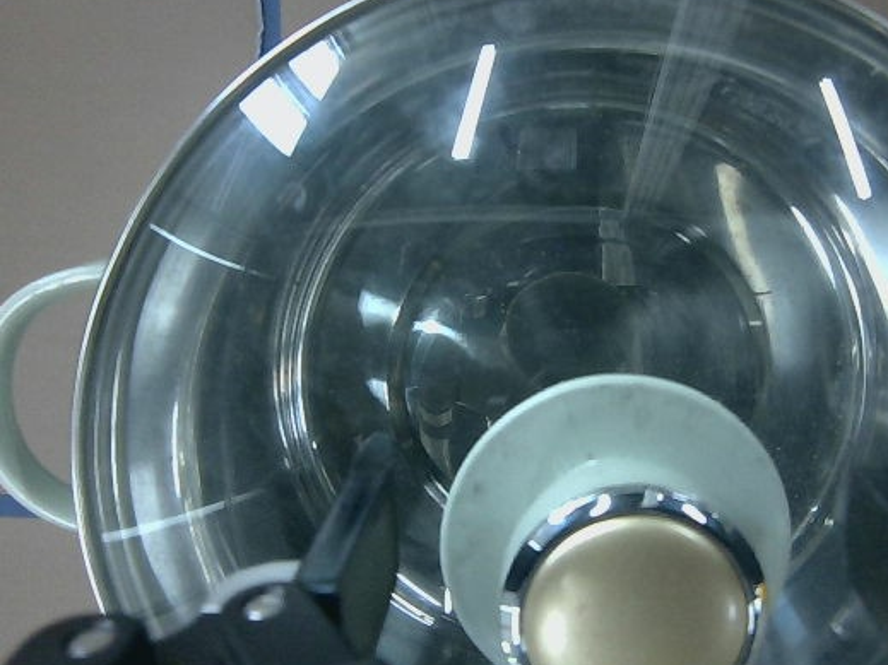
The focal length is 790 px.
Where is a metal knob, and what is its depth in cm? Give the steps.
Location: (637, 600)
Endpoints: (519, 614), (753, 614)
Span in pixels = 753 - 519 = 234 px
True span ≈ 3.7 cm
Depth = focal length · true span / span in pixels = 790 · 3.7 / 234 = 12.5 cm
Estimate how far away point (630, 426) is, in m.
0.139
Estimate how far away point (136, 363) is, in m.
0.176
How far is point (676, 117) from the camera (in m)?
0.197
